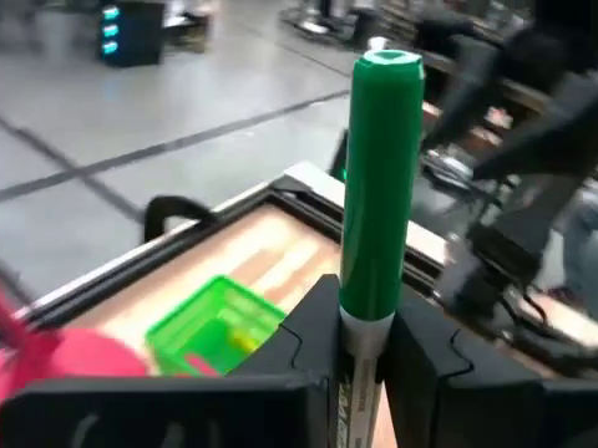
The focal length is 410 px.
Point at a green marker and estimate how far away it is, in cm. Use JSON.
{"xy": [389, 69], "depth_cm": 5.8}
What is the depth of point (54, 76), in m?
2.717
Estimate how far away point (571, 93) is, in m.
0.213
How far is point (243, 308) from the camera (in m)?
0.441
